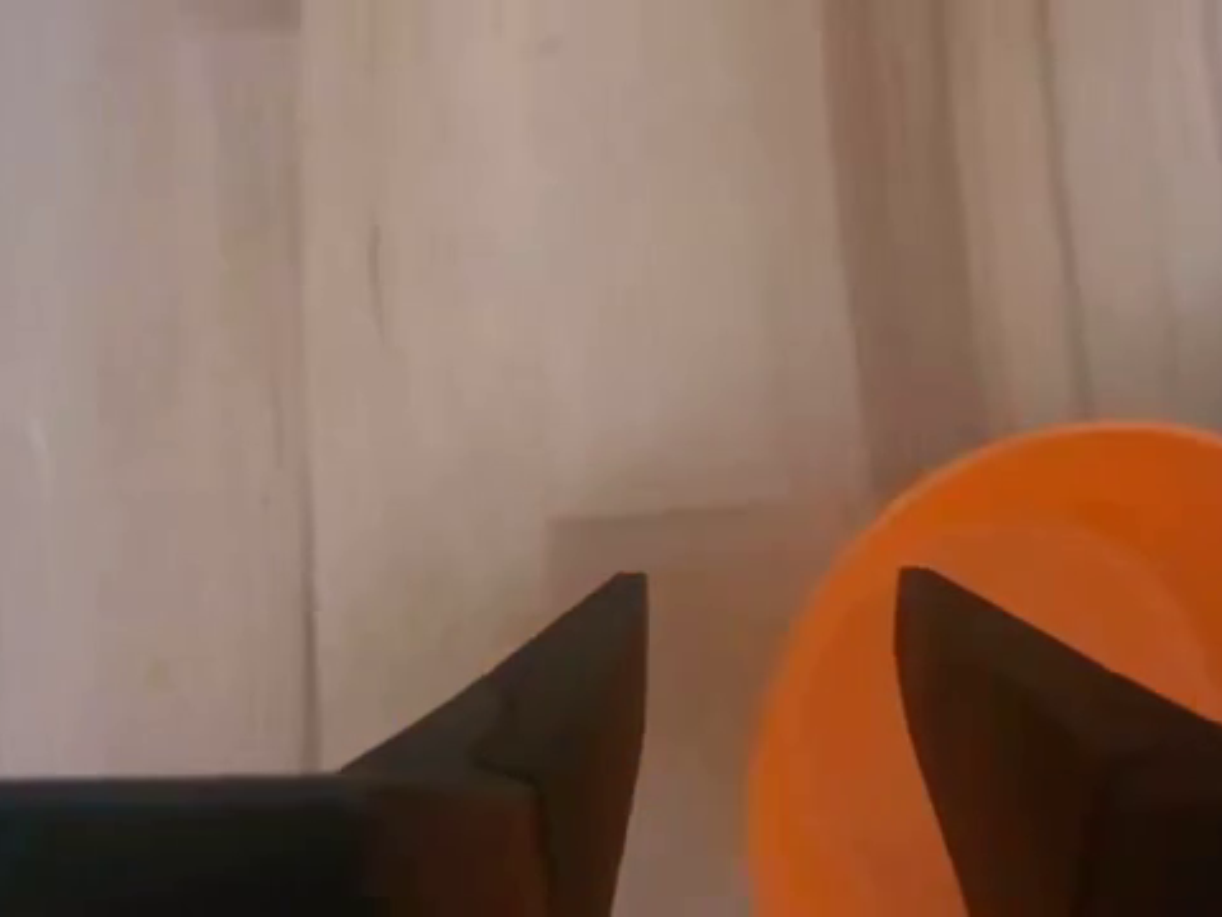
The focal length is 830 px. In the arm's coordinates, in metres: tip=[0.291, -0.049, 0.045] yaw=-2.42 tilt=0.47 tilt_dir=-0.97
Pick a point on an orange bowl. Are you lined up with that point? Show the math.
Orange bowl: at (1146, 536)
Going straight down, the gripper lands at: (736, 588)
Gap right in the image ~ 0.079 m
Gap up in the image ~ 0.010 m
Image right, in the arm's axes = (cos(yaw), sin(yaw)) = (cos(-2.42), sin(-2.42)) = (-0.751, -0.661)
Image up, in the arm's axes = (-sin(yaw), cos(yaw)) = (0.661, -0.751)
Move = gap right * image right + gap up * image up = 0.079 * (-0.751, -0.661) + 0.010 * (0.661, -0.751) = (-0.053, -0.060) m
New position = tip + move = (0.291, -0.049) + (-0.053, -0.060) = (0.238, -0.109) m
Distance to move = sqrt((-0.053)**2 + (-0.060)**2) = 0.080 m
Lined up (within 0.02 m)? 0.080 >= 0.02, so no
